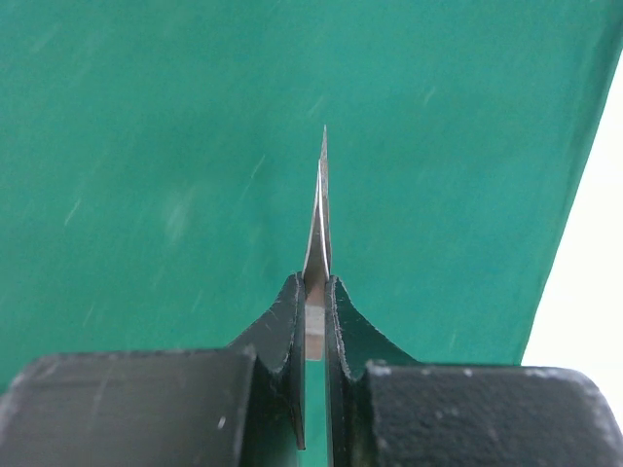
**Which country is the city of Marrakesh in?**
Morocco

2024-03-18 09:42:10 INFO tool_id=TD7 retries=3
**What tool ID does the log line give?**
TD7

**From where this photo was taken, how far away is the point at [146, 146]?**
18.0 cm

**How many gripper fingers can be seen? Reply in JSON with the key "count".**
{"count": 2}

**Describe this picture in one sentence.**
A dark two-fingered gripper holds a thin, pointed, greyish object above a green surface, with a bright white area at the right.

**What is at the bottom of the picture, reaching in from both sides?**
It is a pair of dark gripper fingers.

**Need depth of the point at [548, 117] from the camera.**
19.6 cm

**How far does the camera sit from the point at [17, 321]?**
21.8 cm

